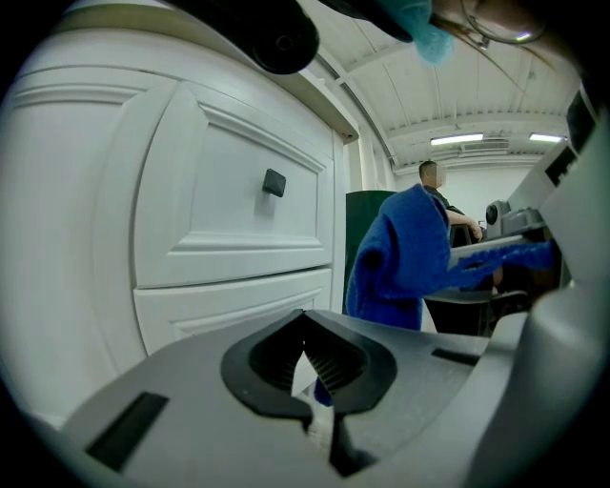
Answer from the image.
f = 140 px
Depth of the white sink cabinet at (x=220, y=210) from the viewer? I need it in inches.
5.5 in.
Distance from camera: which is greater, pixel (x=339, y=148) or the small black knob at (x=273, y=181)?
Pixel (x=339, y=148).
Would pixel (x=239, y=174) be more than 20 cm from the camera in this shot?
No.
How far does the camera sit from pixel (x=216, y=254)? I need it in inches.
5.2 in.
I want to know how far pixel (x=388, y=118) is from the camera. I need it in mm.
2228 mm.
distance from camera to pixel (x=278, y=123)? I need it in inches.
7.1 in.
